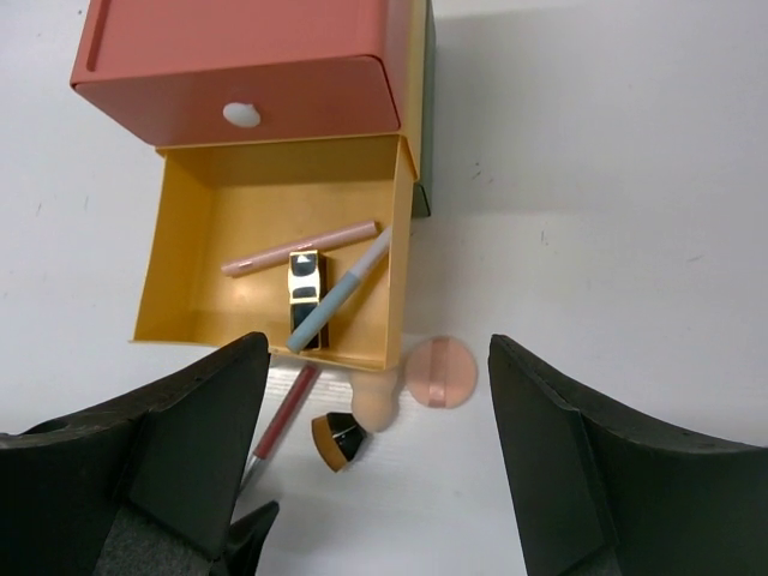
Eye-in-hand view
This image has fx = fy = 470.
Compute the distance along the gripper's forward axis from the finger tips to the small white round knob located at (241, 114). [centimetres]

17.4 centimetres in the pointing direction.

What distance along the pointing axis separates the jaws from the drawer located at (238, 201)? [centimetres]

About 22.5 centimetres along the axis.

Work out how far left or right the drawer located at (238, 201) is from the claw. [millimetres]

Something like 127 millimetres to the left.

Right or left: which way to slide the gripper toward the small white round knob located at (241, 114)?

Should be left.

